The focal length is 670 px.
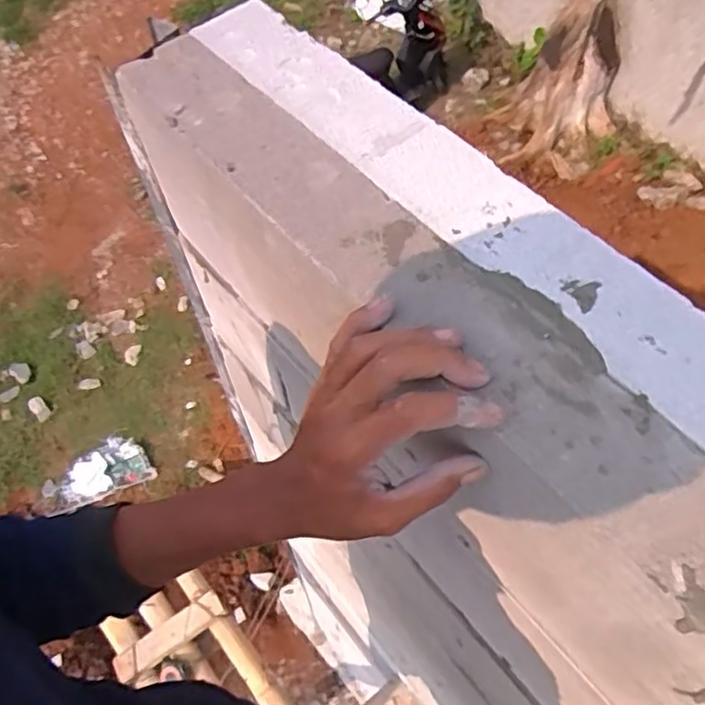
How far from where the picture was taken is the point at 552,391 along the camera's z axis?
0.377m

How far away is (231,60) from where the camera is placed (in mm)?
555

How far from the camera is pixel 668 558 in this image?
32.7 cm

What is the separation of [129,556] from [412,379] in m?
0.229

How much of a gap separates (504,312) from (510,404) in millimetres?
63

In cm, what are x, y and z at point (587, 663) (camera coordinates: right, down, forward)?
(16.0, 21.3, 46.7)

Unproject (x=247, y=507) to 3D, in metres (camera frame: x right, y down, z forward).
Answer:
(-0.067, 0.099, 0.425)

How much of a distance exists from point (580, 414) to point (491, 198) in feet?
0.535

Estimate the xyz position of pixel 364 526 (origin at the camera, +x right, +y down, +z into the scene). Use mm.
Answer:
(7, 105, 404)

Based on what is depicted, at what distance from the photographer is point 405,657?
1.315 metres

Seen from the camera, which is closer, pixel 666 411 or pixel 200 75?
pixel 666 411

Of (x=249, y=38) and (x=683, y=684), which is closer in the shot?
(x=683, y=684)

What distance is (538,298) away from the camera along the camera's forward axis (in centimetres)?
41.2

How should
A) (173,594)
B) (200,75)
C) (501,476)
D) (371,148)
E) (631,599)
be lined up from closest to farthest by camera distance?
1. (631,599)
2. (501,476)
3. (371,148)
4. (200,75)
5. (173,594)

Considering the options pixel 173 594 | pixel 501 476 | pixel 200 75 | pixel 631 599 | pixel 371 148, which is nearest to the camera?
pixel 631 599

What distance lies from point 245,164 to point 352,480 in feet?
0.815

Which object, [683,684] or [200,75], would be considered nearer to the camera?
[683,684]

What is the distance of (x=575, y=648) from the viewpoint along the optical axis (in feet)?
1.541

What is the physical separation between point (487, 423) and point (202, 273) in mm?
457

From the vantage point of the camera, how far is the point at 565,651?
19.22 inches

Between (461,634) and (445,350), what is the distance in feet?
1.622

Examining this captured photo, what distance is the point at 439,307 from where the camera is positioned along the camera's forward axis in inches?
16.04

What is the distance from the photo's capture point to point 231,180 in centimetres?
48.7
